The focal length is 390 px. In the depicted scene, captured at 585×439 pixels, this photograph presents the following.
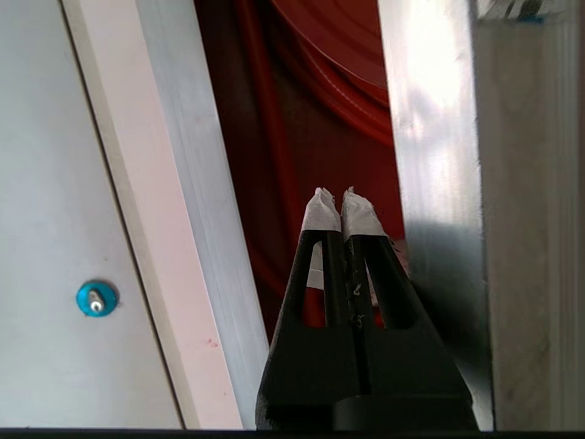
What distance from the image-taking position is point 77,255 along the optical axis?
495 millimetres

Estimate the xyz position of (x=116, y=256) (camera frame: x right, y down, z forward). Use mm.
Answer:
(-223, 48, 502)

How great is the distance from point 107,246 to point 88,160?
0.353 ft

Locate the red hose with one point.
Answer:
(270, 123)

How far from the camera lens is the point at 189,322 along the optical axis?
1.624ft

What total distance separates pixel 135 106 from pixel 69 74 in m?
0.09

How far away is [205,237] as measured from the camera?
0.28m

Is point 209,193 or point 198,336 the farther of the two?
point 198,336

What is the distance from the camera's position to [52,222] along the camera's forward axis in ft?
1.59

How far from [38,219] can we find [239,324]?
0.34 m

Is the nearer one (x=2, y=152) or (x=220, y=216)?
(x=220, y=216)

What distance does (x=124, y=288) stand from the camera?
51.0cm

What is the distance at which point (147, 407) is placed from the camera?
0.54 meters

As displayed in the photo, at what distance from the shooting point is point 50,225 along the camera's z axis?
48.6 cm

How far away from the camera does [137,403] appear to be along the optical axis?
1.754ft

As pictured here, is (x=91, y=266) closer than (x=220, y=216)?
No

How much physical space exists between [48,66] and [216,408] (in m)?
0.47

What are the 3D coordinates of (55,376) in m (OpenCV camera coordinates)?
(-0.309, 0.205, 0.514)
